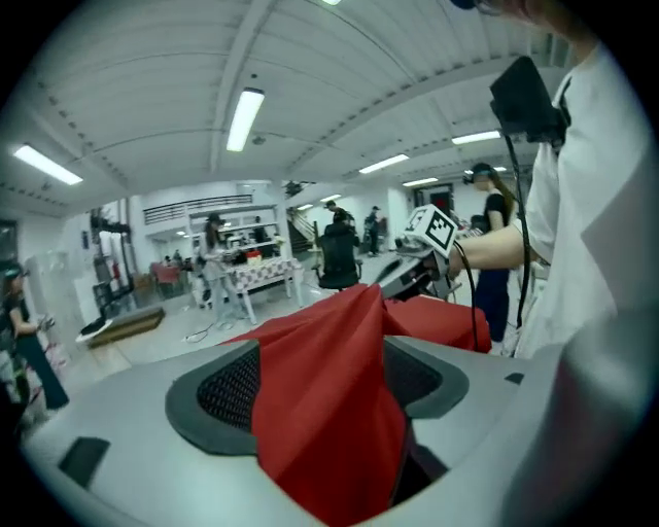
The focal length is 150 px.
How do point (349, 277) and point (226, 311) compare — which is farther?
point (226, 311)

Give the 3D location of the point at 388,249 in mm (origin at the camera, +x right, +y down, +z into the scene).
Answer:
(2320, -596, 5283)

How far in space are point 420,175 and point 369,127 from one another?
350.1 centimetres

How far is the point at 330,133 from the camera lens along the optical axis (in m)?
2.23

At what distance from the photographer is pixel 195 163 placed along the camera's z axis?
6.959 ft

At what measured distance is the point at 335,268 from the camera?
85.06 inches

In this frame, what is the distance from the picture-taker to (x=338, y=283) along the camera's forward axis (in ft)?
5.84

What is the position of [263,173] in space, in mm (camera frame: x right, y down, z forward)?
(-1448, -2226, 3252)

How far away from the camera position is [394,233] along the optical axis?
5143 millimetres

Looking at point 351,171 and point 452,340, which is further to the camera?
point 351,171

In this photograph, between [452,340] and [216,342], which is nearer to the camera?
[452,340]

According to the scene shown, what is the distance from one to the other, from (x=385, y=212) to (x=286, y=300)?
4.40m

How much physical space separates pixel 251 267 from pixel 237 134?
1692 mm

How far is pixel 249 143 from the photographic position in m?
2.13

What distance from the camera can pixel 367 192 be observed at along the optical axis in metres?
5.12

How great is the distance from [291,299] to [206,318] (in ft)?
4.81

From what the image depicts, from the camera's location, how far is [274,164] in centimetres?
314.6

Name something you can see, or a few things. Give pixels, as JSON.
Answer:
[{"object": "tablecloth", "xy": [319, 422]}]
